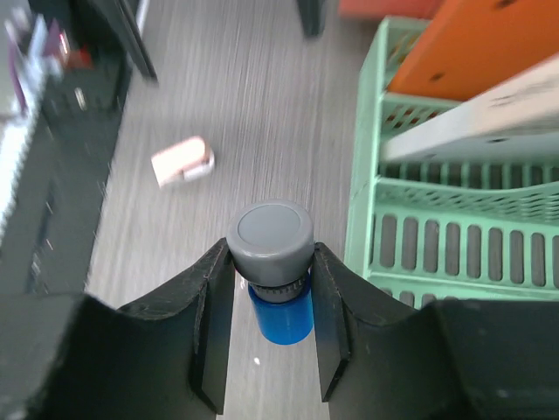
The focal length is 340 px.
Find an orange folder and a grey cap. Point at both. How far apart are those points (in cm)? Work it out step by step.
Orange folder: at (478, 43), depth ≈ 23.0 cm
Grey cap: at (271, 240), depth ≈ 12.2 cm
Difference in the image plane ≈ 18.5 cm
Depth difference = 23.0 - 12.2 = 10.8 cm
Total distance = √(difference in the image plane² + depth difference²) = √(18.5² + 10.8²) = 21.4 cm
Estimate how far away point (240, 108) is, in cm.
39.9
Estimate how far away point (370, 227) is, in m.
0.285
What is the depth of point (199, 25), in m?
0.418
